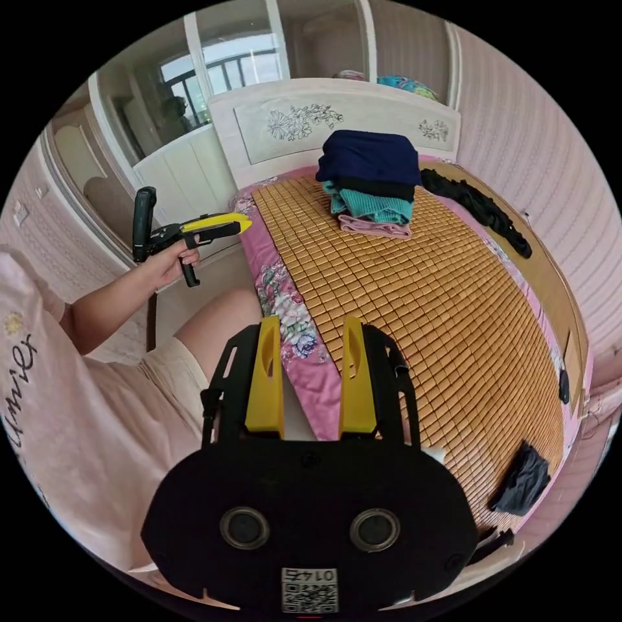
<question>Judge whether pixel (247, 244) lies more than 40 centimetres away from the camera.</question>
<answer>Yes</answer>
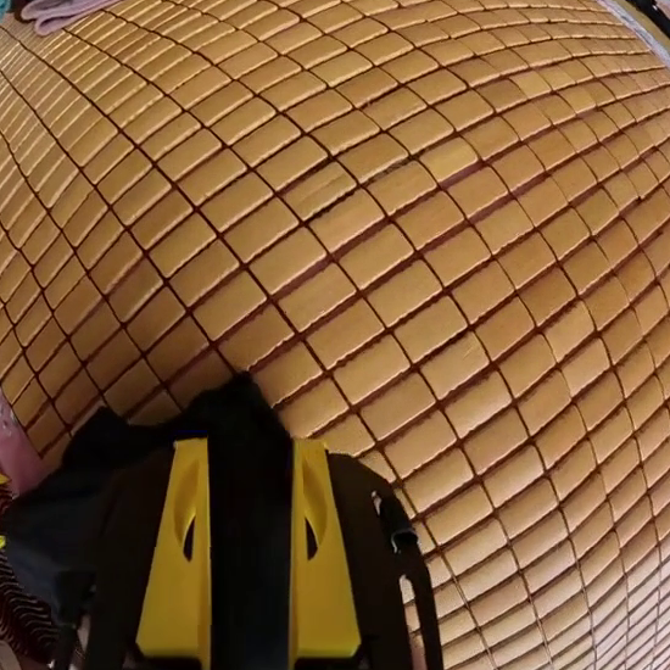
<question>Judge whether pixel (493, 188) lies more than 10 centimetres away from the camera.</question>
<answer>Yes</answer>
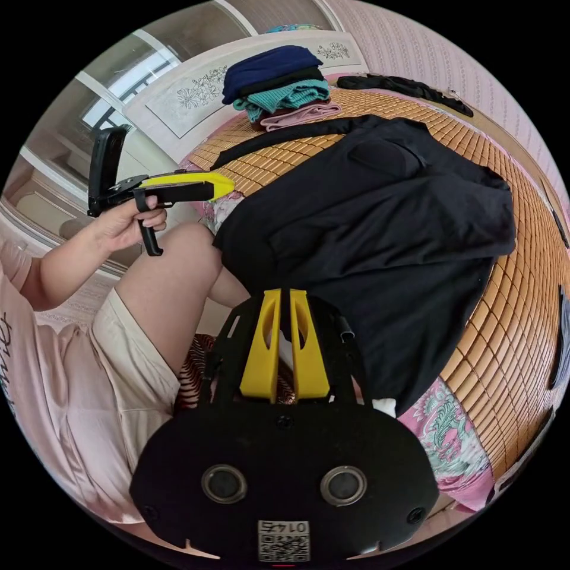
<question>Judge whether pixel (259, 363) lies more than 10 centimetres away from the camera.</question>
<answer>No</answer>
